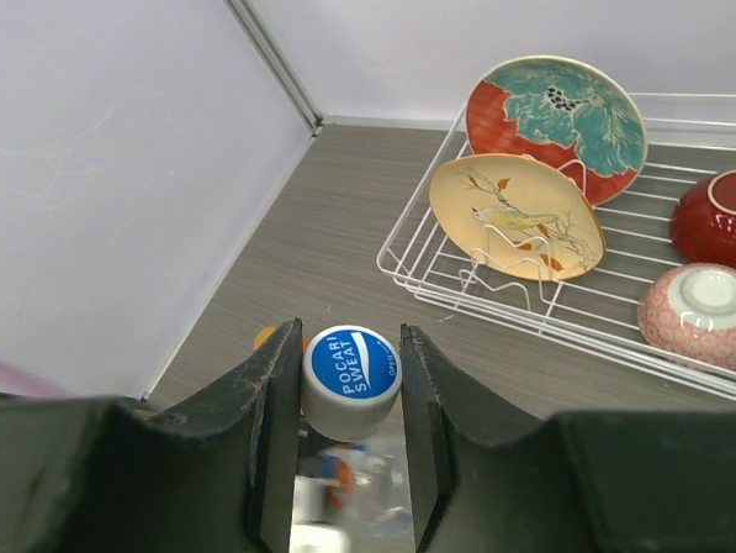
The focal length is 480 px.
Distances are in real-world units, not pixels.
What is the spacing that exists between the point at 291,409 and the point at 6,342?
0.745m

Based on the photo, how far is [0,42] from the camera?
0.587 m

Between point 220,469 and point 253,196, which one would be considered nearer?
point 220,469

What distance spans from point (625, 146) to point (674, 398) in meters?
0.272

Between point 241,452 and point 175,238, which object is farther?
point 175,238

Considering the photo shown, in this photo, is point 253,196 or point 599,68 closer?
point 599,68

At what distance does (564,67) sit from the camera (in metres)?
0.500

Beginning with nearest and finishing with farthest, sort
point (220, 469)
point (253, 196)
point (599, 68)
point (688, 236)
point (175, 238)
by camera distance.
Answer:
point (220, 469) → point (688, 236) → point (599, 68) → point (175, 238) → point (253, 196)

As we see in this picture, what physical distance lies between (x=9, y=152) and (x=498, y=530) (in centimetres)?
76.9

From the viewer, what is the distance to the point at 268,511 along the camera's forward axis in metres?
0.090

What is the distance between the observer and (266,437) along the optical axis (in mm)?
87

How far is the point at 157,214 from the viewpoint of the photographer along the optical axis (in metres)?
0.807

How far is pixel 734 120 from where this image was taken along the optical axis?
0.595 metres

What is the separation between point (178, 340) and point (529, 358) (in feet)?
1.921

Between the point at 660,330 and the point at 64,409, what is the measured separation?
54.0 centimetres

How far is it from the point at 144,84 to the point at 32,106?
0.165 meters

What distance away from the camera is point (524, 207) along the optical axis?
1.754 ft

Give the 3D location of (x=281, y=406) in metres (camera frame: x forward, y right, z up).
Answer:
(0.103, -0.019, -0.028)

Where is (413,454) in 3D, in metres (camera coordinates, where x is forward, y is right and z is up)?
(0.114, 0.011, -0.042)

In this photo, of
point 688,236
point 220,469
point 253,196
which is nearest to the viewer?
point 220,469

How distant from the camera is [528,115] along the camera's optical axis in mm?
583

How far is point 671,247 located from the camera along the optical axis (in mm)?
556

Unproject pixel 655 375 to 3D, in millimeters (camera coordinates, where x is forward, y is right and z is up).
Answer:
(504, 300, -104)
